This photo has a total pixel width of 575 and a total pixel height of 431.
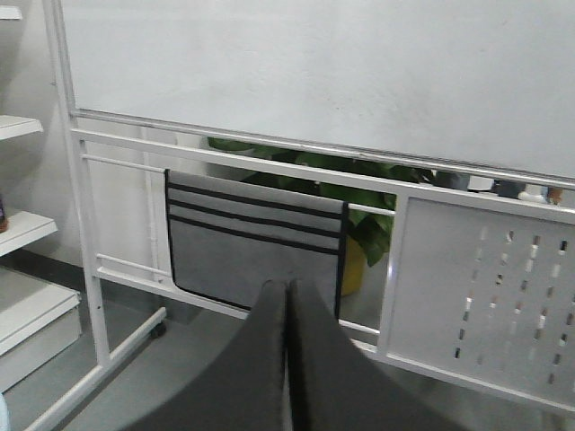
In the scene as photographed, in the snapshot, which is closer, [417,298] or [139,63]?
[417,298]

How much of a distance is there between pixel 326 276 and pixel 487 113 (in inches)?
15.70

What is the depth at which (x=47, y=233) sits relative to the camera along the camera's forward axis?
1347 mm

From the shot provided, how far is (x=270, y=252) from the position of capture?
2.952 feet

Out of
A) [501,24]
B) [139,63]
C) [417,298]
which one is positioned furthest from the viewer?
[139,63]

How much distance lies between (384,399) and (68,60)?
105.4 centimetres

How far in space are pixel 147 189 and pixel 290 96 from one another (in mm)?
667

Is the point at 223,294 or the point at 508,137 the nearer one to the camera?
the point at 508,137

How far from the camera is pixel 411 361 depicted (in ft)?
2.814

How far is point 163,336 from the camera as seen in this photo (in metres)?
1.538

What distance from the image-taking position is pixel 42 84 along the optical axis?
57.63 inches

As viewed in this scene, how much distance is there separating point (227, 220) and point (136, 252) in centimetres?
54.0

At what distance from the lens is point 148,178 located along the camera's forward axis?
4.185 feet

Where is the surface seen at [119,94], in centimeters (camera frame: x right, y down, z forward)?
(-34.4, -22.3, 92.8)

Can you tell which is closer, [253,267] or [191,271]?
[253,267]

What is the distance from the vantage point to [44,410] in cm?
123.1

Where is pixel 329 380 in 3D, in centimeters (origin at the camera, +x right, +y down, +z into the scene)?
(0.6, 2.4, 6.1)

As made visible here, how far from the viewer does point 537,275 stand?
740 mm

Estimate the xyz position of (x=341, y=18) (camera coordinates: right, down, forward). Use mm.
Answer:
(90, -293, 712)

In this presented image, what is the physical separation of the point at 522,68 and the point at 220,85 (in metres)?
0.500

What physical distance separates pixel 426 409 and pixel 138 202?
1330 mm

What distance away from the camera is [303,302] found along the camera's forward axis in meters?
0.072

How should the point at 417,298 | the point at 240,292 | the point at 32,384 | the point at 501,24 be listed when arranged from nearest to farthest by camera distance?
the point at 501,24 → the point at 417,298 → the point at 240,292 → the point at 32,384
